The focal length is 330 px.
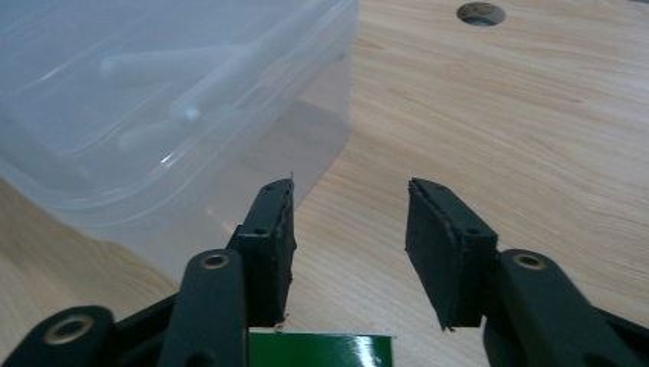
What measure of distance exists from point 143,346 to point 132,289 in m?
0.173

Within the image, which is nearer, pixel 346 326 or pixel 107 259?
pixel 346 326

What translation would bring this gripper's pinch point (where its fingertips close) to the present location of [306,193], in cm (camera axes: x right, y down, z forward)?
(-2.1, 0.1, 12.6)

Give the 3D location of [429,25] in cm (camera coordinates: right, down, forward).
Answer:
(11.1, -16.7, 34.9)

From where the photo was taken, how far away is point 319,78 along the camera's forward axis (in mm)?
197

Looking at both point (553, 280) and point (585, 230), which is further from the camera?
point (585, 230)

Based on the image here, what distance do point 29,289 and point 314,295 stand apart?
0.183 meters

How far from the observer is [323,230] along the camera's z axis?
0.221m

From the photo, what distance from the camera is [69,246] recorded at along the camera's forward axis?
227mm

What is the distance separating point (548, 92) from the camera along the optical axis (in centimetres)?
27.7

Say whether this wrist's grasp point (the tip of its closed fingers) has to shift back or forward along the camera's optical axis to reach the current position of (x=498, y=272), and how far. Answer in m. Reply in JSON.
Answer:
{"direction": "back", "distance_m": 0.044}

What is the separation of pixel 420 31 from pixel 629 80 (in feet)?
0.606

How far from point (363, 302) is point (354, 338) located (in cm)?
8.2

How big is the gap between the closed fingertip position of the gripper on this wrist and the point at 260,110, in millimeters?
65

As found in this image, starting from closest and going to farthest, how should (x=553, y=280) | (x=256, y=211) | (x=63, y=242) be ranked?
(x=553, y=280) → (x=256, y=211) → (x=63, y=242)

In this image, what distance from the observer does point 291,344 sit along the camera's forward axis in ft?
0.374

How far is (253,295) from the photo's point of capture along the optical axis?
76mm

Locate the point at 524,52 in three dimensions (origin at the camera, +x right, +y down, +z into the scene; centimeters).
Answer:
(18.8, -12.3, 31.0)

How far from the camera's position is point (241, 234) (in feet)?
0.243

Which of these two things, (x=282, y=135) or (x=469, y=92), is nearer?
(x=282, y=135)

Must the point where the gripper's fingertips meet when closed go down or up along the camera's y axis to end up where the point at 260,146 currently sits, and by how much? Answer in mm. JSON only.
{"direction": "up", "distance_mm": 27}

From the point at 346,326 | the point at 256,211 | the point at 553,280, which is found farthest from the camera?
the point at 346,326

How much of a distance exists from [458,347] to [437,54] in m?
0.259

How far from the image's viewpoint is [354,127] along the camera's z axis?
27.3 cm

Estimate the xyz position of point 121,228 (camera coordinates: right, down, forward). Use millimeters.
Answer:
(-79, 18, 130)

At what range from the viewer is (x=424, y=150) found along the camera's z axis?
25.3cm

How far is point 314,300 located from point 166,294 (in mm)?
91
